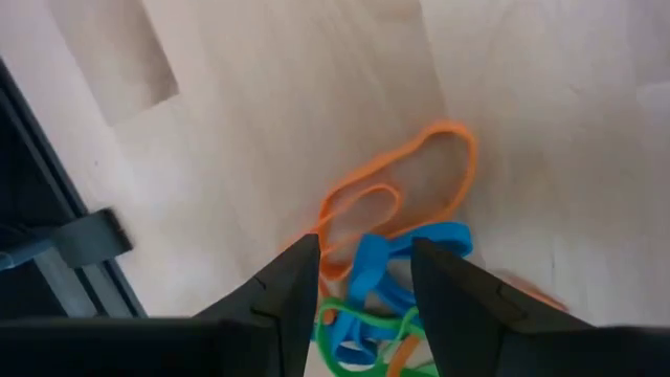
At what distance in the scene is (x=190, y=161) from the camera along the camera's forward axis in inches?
5.65

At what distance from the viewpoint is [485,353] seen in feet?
0.212

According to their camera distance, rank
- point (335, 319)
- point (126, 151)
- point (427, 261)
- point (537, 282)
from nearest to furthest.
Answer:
point (427, 261) < point (537, 282) < point (335, 319) < point (126, 151)

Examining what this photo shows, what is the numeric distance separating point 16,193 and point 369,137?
0.641 ft

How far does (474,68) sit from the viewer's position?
0.098m

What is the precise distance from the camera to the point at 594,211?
10.0cm

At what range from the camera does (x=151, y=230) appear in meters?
0.166

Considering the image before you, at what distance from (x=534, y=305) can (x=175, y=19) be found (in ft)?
0.463

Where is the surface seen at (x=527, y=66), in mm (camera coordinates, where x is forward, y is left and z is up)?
(93, -53, 34)

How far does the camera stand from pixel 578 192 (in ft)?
0.327

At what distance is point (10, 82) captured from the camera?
16.3cm

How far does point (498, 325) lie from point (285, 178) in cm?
9.1

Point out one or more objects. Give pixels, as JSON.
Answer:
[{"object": "blue band", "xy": [371, 258]}, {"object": "orange band", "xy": [419, 173]}]

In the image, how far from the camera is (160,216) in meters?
0.161

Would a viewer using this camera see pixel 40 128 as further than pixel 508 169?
Yes

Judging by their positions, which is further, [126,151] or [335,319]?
[126,151]

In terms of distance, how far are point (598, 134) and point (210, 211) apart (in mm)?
142

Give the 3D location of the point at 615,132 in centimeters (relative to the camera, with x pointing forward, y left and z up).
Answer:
(9.2, -7.6, 1.6)
